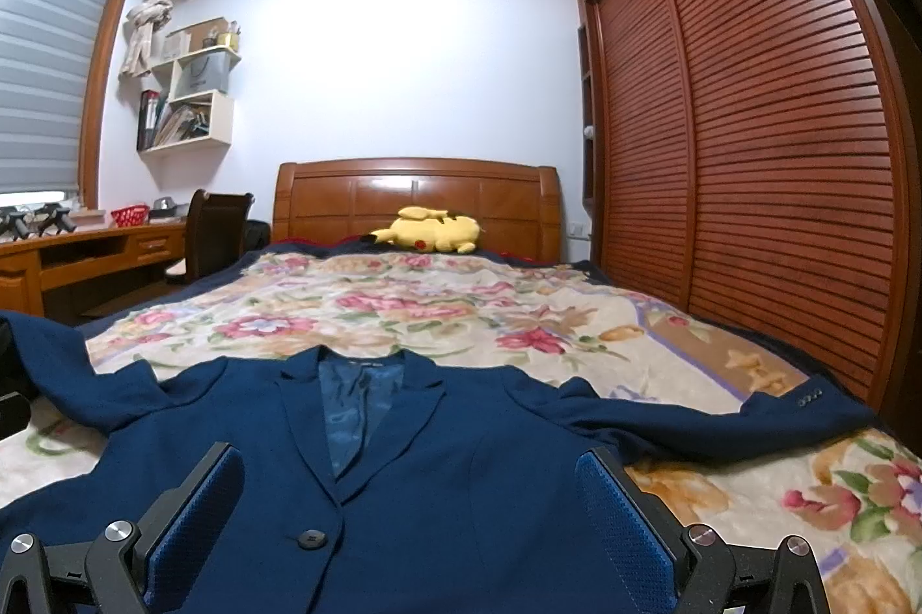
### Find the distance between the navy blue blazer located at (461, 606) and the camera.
Roughly 0.18 m

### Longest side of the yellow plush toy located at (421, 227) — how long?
Roughly 0.38 m

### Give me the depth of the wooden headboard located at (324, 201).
Roughly 1.92 m

